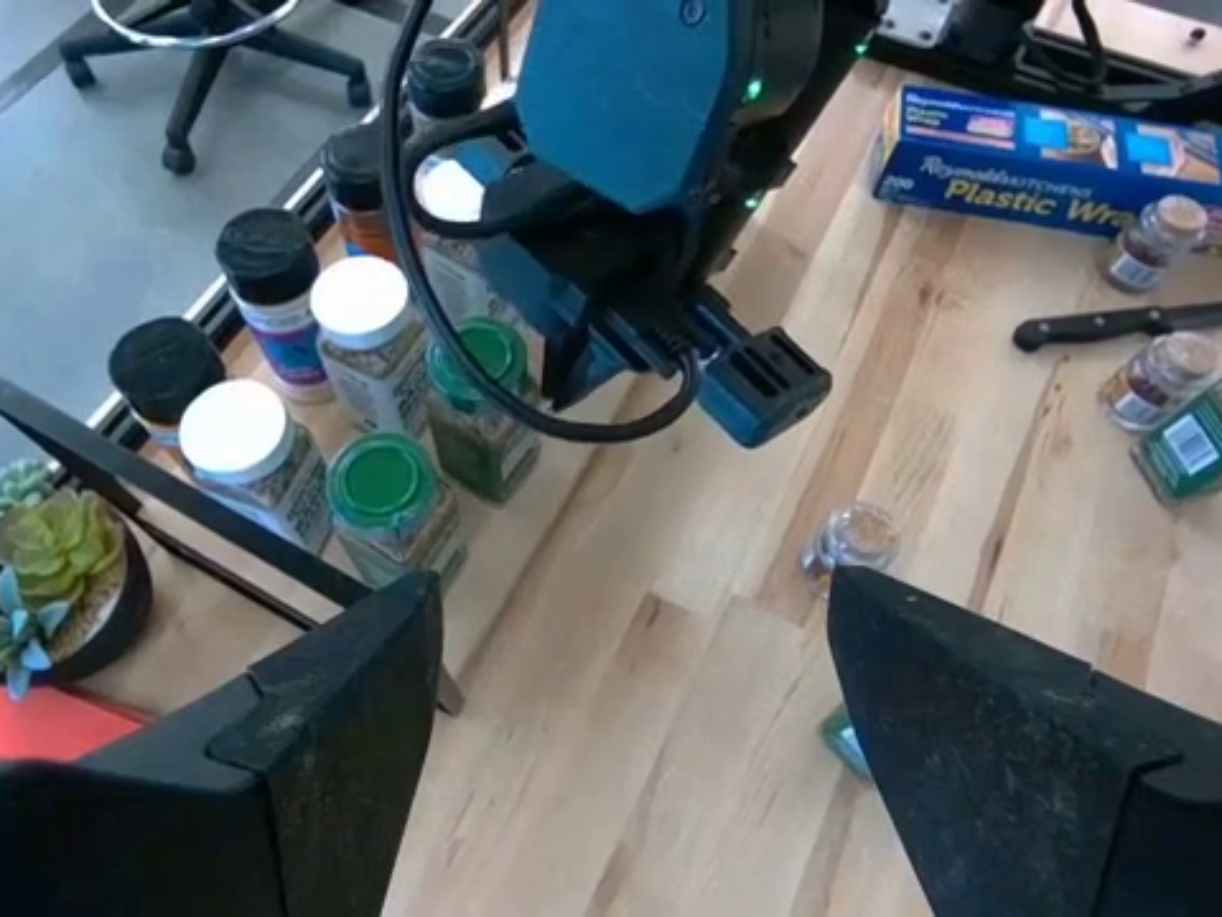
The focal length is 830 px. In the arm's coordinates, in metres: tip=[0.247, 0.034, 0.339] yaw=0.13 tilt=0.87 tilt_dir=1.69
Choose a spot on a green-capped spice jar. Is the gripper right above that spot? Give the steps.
Green-capped spice jar: pixel (390, 497)
Where the gripper would land: (568, 853)
Error right in the image ≈ -0.073 m
Error up in the image ≈ 0.118 m
Image right, in the arm's axes = (cos(yaw), sin(yaw)) = (cos(0.13), sin(0.13)) = (0.992, 0.130)
Image up, in the arm's axes = (-sin(yaw), cos(yaw)) = (-0.130, 0.992)
Move = error right × image right + error up × image up = -0.073 × (0.992, 0.130) + 0.118 × (-0.130, 0.992) = (-0.088, 0.108) m
Goal = tip + move = (0.247, 0.034) + (-0.088, 0.108) = (0.159, 0.142) m
Distance to move = √((-0.088)² + 0.108²) = 0.139 m
Lined up (within 0.02 m)? 0.139 ≥ 0.02, so no
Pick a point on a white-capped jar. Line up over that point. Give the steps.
White-capped jar: pixel (250, 449)
Where the gripper would land: (568, 853)
Error right in the image ≈ -0.133 m
Error up in the image ≈ 0.139 m
Image right, in the arm's axes = (cos(yaw), sin(yaw)) = (cos(0.13), sin(0.13)) = (0.992, 0.130)
Image up, in the arm's axes = (-sin(yaw), cos(yaw)) = (-0.130, 0.992)
Move = error right × image right + error up × image up = -0.133 × (0.992, 0.130) + 0.139 × (-0.130, 0.992) = (-0.150, 0.121) m
Goal = tip + move = (0.247, 0.034) + (-0.150, 0.121) = (0.097, 0.155) m
Distance to move = √((-0.150)² + 0.121²) = 0.193 m
Lined up already (within 0.02 m)? 0.193 ≥ 0.02, so no
